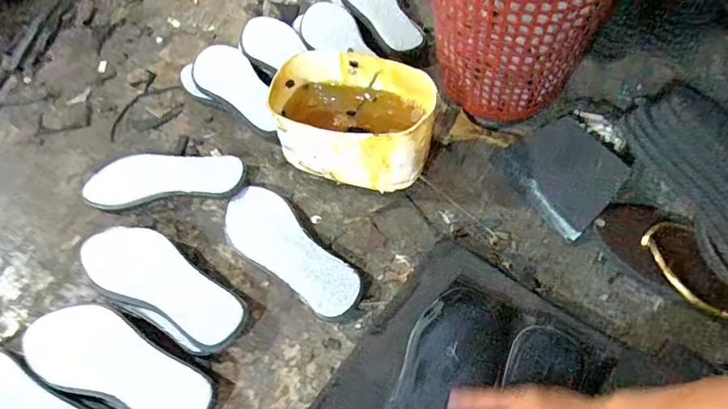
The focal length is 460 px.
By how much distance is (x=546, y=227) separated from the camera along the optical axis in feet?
1.875

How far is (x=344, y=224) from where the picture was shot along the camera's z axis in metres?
0.604

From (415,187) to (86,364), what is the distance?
439 millimetres

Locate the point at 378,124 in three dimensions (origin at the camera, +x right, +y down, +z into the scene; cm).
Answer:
(1.9, -10.1, 58.5)

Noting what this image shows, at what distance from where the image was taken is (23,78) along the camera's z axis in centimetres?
77.5

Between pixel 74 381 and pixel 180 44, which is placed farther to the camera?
pixel 180 44

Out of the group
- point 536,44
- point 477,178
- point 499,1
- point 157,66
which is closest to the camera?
point 499,1

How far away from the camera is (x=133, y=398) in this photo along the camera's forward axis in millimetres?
488

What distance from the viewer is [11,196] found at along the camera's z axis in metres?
0.657

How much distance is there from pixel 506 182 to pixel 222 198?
381 millimetres

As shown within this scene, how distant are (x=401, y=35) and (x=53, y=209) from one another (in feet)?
1.894

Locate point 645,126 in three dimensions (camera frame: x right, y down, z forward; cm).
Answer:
(36.5, -10.1, 59.6)

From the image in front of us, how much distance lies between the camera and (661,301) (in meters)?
0.519

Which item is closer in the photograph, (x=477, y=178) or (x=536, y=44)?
(x=536, y=44)

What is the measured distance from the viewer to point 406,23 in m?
0.759

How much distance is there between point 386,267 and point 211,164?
285 millimetres

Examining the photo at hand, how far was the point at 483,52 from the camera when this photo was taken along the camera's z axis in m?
0.559

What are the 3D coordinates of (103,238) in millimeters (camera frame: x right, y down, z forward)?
(-326, 42, 576)

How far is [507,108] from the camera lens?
2.086 feet

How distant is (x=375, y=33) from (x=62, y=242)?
553mm

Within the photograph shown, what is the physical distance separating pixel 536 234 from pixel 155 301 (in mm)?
467

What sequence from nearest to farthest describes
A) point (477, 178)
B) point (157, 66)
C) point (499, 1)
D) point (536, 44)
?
point (499, 1), point (536, 44), point (477, 178), point (157, 66)

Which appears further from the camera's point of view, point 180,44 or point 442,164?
point 180,44
